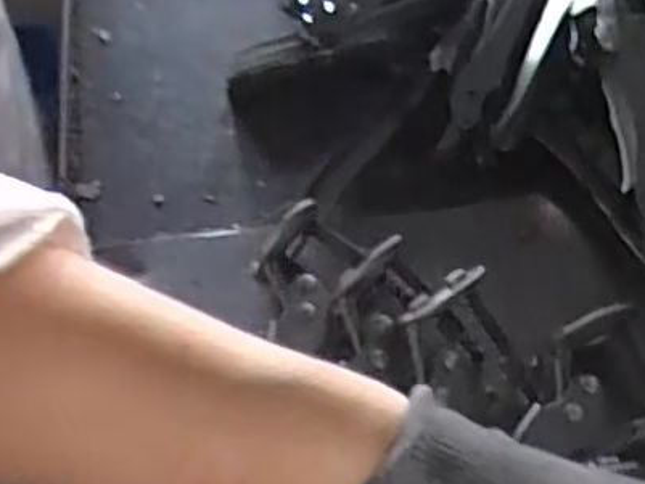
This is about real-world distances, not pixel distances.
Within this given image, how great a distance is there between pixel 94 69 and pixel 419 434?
0.41 metres

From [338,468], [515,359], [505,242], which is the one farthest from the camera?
[505,242]

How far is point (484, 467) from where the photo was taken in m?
0.24

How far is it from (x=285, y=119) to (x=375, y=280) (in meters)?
0.14

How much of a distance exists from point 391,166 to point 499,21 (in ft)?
0.34

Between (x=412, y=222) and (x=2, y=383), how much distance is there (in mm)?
261

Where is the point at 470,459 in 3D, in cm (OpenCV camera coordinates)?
(4.0, 5.9, 24.5)

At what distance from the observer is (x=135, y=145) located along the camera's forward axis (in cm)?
54.8

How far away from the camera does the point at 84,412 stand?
264 mm

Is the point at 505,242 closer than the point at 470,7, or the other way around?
the point at 505,242

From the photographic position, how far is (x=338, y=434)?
0.25 meters

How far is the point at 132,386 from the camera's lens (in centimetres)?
26.1

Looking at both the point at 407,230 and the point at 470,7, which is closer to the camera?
the point at 407,230

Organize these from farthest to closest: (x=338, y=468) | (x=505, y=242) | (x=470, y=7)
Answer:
1. (x=470, y=7)
2. (x=505, y=242)
3. (x=338, y=468)

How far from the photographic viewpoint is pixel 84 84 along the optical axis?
574 mm

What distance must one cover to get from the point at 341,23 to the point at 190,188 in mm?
132

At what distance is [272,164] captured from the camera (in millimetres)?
519

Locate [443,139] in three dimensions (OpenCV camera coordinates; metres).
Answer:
(0.066, -0.057, 0.496)

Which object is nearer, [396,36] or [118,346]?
[118,346]

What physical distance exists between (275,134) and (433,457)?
1.046 feet

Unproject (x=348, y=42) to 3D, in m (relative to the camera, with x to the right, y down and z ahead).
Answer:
(0.016, -0.120, 0.550)

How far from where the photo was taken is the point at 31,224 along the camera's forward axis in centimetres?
28.0

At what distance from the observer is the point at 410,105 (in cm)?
51.8
